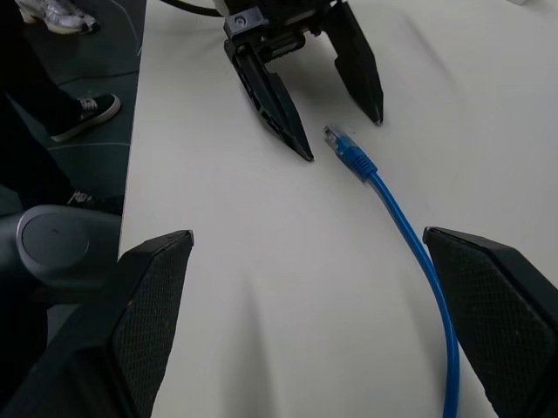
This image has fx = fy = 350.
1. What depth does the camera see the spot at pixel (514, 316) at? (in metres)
approx. 0.065 m
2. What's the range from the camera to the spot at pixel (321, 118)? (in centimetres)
approx. 22.2 cm
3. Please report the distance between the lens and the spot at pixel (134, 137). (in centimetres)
approx. 22.7 cm
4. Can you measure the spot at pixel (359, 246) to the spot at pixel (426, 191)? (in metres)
approx. 0.052 m
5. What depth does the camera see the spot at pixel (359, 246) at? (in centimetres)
approx. 17.8 cm
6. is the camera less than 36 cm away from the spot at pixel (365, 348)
yes
